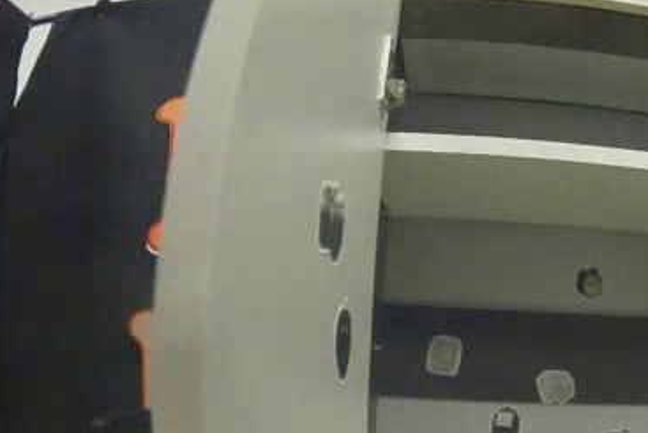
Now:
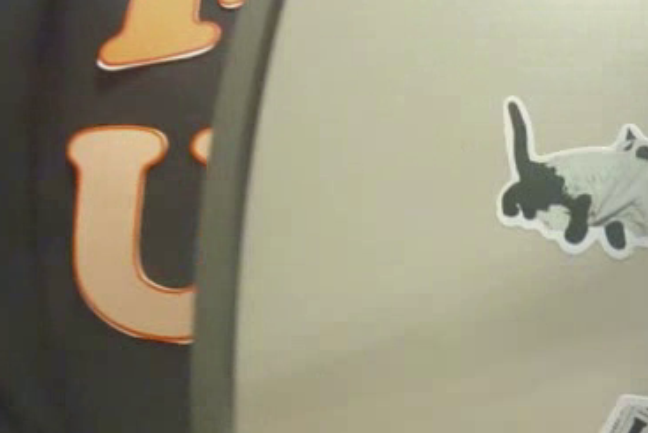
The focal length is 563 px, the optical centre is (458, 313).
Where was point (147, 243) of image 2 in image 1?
hidden
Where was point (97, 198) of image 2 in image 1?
[160, 363]
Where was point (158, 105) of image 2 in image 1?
hidden
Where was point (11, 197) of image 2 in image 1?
[77, 354]
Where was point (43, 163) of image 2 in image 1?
[104, 326]
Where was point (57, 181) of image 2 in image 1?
[119, 343]
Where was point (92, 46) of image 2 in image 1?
[136, 218]
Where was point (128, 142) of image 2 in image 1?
hidden
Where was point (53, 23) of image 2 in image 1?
[94, 189]
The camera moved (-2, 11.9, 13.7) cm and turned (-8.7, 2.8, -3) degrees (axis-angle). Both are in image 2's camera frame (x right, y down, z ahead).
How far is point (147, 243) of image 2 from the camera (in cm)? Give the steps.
Match in image 1: hidden, so can't triangulate
Depth by eye ≈ 64.6 cm
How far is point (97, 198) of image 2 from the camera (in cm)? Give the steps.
Match in image 1: (160, 363)
Lens distortion: too large to triangulate
Depth by eye ≈ 62.9 cm
